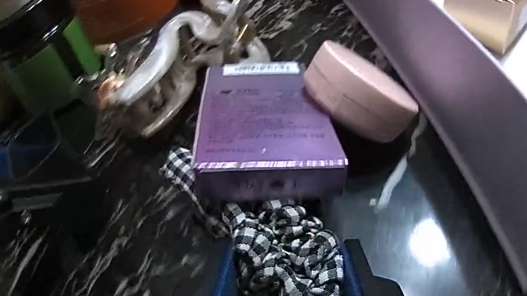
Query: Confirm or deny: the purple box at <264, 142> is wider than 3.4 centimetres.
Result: yes
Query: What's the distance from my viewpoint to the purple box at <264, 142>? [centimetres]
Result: 12.6 centimetres.
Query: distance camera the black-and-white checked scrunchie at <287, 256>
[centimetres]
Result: It's roughly 11.8 centimetres from the lens.
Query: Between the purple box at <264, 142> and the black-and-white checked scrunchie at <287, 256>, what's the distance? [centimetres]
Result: Somewhere around 4.0 centimetres.
